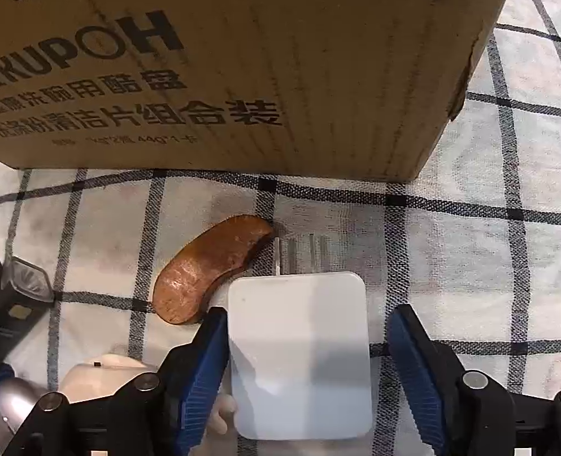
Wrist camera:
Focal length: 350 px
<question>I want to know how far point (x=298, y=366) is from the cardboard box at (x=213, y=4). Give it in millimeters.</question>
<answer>~96 mm</answer>
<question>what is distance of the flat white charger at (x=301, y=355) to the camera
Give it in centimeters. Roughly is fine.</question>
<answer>~10 cm</answer>
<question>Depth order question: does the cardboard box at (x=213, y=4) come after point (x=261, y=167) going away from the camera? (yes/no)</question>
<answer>no</answer>
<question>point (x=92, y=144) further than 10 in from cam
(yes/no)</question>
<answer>no</answer>
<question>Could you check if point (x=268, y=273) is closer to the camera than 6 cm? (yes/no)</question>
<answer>no</answer>
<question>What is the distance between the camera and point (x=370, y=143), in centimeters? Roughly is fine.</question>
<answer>~10 cm</answer>
